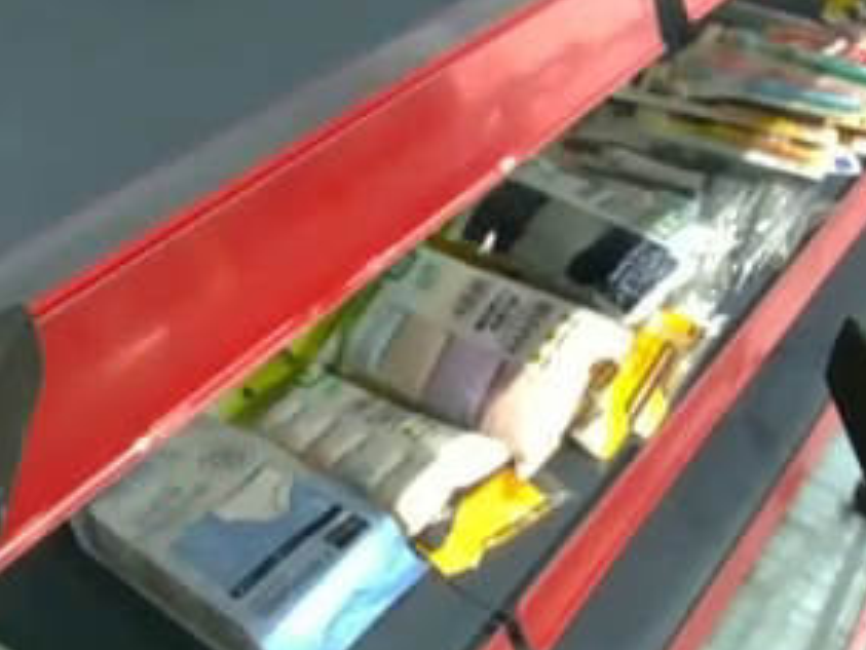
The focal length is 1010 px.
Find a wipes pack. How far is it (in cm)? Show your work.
Location: (248, 543)
Edge pixels: (185, 626), (309, 469)
Apparent size = √((309 − 185)² + (626 − 469)²) = 200 px
Actual size ≈ 12.4 cm
Depth = focal length × actual size ÷ apparent size = 1010 × 12.4 ÷ 200 = 62.6 cm
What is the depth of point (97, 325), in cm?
20.1
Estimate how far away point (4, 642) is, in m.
0.599
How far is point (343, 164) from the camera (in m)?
0.246
